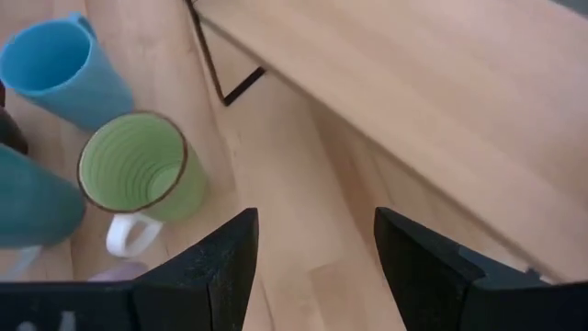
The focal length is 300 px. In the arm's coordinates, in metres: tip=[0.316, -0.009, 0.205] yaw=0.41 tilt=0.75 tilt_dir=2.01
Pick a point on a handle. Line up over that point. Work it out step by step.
Handle: at (125, 221)
Spot straight below the gripper: (306, 264)
Offset right in the image: about -0.146 m
Offset up in the image: about 0.025 m
Image right, in the arm's axes = (cos(yaw), sin(yaw)) = (cos(0.41), sin(0.41)) = (0.917, 0.399)
Image up, in the arm's axes = (-sin(yaw), cos(yaw)) = (-0.399, 0.917)
Move = offset right * image right + offset up * image up = -0.146 * (0.917, 0.399) + 0.025 * (-0.399, 0.917) = (-0.144, -0.035) m
Target = tip + move = (0.316, -0.009) + (-0.144, -0.035) = (0.172, -0.044) m
Distance to move = sqrt((-0.144)^2 + (-0.035)^2) = 0.148 m
Lined up before the move (within 0.02 m)? 0.148 >= 0.02, so no
